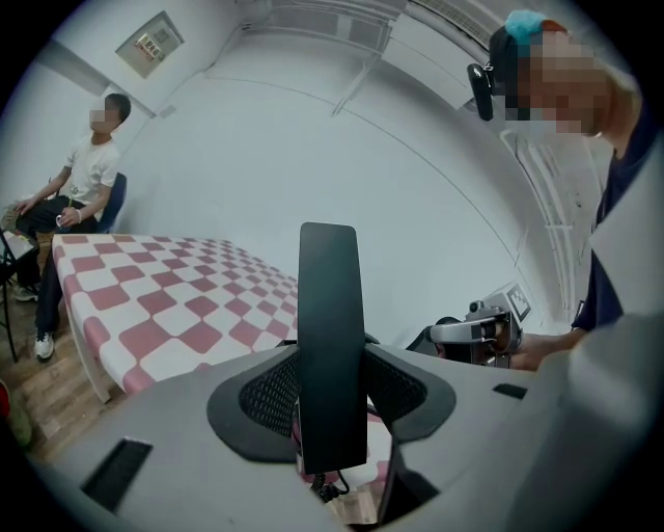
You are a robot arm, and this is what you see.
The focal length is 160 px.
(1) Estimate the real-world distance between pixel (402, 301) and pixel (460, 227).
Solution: 33.1 inches
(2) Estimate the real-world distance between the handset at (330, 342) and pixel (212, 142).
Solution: 65.2 inches
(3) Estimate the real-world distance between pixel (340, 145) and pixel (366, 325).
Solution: 54.1 inches
